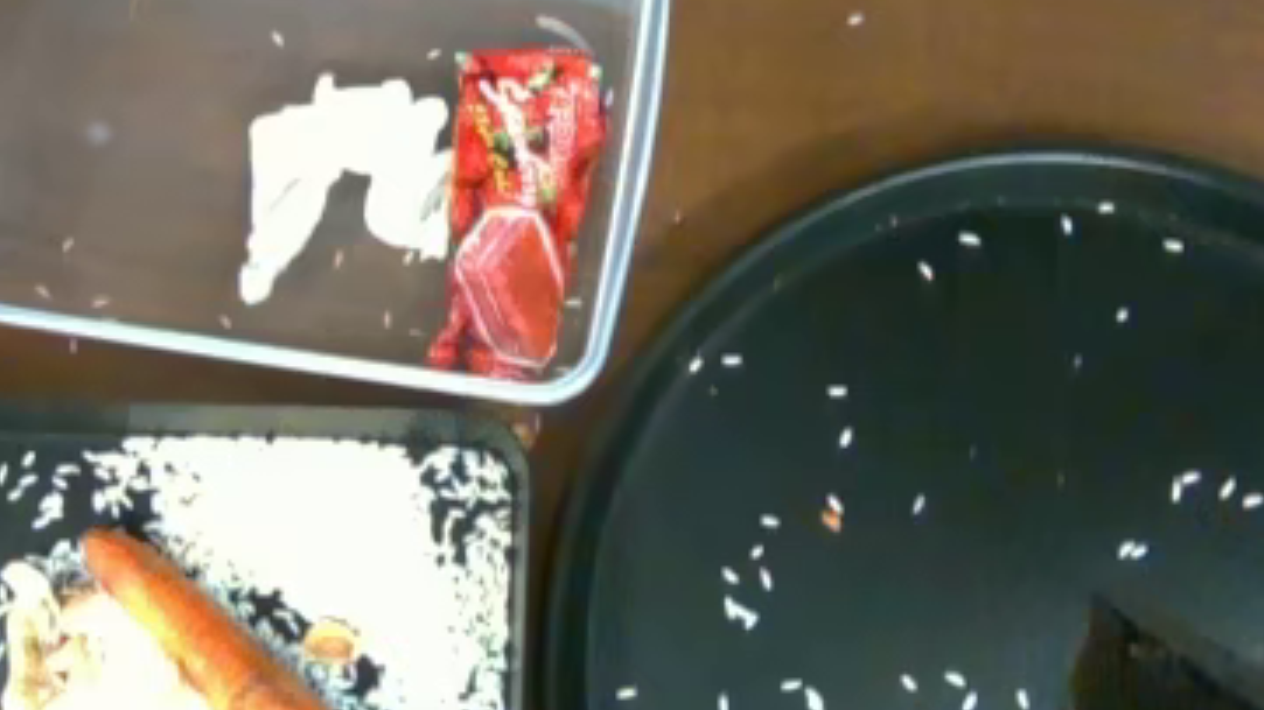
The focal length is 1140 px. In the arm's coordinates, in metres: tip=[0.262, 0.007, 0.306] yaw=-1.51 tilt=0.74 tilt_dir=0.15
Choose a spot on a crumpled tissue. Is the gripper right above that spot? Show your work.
Crumpled tissue: pixel (320, 187)
Spot straight below the gripper: (584, 608)
Error right in the image ≈ -0.104 m
Error up in the image ≈ 0.157 m
Image right, in the arm's axes = (cos(yaw), sin(yaw)) = (cos(-1.51), sin(-1.51)) = (0.061, -0.998)
Image up, in the arm's axes = (-sin(yaw), cos(yaw)) = (0.998, 0.061)
Move = error right * image right + error up * image up = -0.104 * (0.061, -0.998) + 0.157 * (0.998, 0.061) = (0.150, 0.113) m
Target = tip + move = (0.262, 0.007) + (0.150, 0.113) = (0.412, 0.120) m
Distance to move = sqrt(0.150^2 + 0.113^2) = 0.188 m
Lined up (within 0.02 m)? 0.188 >= 0.02, so no
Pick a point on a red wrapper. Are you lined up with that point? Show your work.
Red wrapper: pixel (519, 215)
Spot straight below the gripper: (584, 608)
Error right in the image ≈ -0.024 m
Error up in the image ≈ 0.138 m
Image right, in the arm's axes = (cos(yaw), sin(yaw)) = (cos(-1.51), sin(-1.51)) = (0.061, -0.998)
Image up, in the arm's axes = (-sin(yaw), cos(yaw)) = (0.998, 0.061)
Move = error right * image right + error up * image up = -0.024 * (0.061, -0.998) + 0.138 * (0.998, 0.061) = (0.136, 0.032) m
Target = tip + move = (0.262, 0.007) + (0.136, 0.032) = (0.398, 0.039) m
Distance to move = sqrt(0.136^2 + 0.032^2) = 0.140 m
Lined up (within 0.02 m)? 0.140 >= 0.02, so no
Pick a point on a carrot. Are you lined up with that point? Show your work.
Carrot: pixel (225, 673)
Spot straight below the gripper: (584, 608)
Error right in the image ≈ -0.120 m
Error up in the image ≈ -0.022 m
Image right, in the arm's axes = (cos(yaw), sin(yaw)) = (cos(-1.51), sin(-1.51)) = (0.061, -0.998)
Image up, in the arm's axes = (-sin(yaw), cos(yaw)) = (0.998, 0.061)
Move = error right * image right + error up * image up = -0.120 * (0.061, -0.998) + (-0.022) * (0.998, 0.061) = (-0.029, 0.118) m
Target = tip + move = (0.262, 0.007) + (-0.029, 0.118) = (0.233, 0.125) m
Distance to move = sqrt((-0.029)^2 + 0.118^2) = 0.122 m
Lined up (within 0.02 m)? 0.122 >= 0.02, so no
